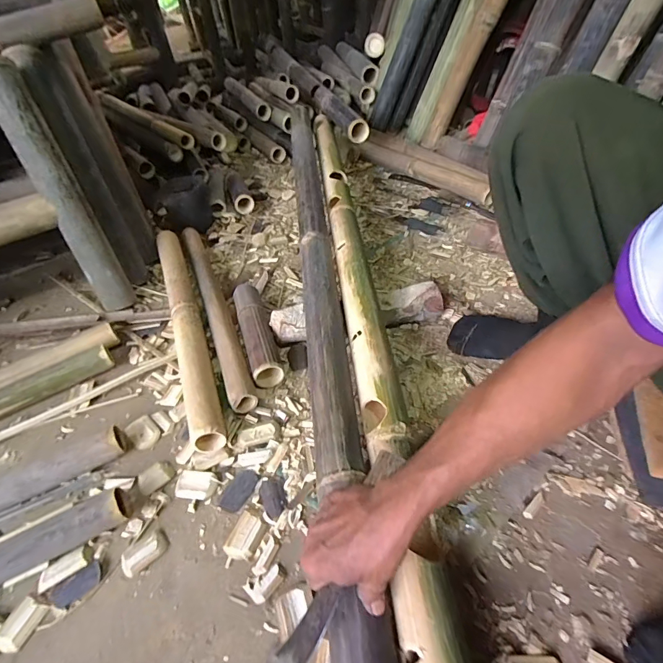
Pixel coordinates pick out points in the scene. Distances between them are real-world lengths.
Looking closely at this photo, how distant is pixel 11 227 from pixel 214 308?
0.425 metres

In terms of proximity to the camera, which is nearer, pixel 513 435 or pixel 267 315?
pixel 513 435

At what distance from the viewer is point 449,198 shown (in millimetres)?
1110

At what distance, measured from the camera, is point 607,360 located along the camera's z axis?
0.292 metres

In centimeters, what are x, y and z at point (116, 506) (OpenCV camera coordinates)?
(-29.9, 24.4, 53.6)

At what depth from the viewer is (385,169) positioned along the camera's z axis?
4.253 ft

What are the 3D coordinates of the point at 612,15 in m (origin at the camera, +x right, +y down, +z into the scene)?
(0.643, -0.722, 0.929)

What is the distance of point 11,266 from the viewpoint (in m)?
1.113

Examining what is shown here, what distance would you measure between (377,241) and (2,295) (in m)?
0.975

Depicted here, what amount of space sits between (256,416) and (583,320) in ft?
1.657

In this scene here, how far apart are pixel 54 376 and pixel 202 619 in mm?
510

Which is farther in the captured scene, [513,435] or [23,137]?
[23,137]

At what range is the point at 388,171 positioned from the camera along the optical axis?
1286 millimetres

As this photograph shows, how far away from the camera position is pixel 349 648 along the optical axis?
37.0cm

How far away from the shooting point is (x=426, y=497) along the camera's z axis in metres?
0.319

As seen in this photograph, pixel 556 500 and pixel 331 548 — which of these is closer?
pixel 331 548

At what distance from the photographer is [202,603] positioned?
1.581 feet

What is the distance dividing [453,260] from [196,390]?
643mm

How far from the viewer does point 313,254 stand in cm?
78.5

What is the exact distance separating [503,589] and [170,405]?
58.1 centimetres

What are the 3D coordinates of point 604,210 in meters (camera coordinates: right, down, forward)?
(0.238, -0.105, 0.349)

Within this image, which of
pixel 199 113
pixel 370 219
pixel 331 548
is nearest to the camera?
pixel 331 548

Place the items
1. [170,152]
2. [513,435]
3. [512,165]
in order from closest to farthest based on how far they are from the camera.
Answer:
[513,435], [512,165], [170,152]
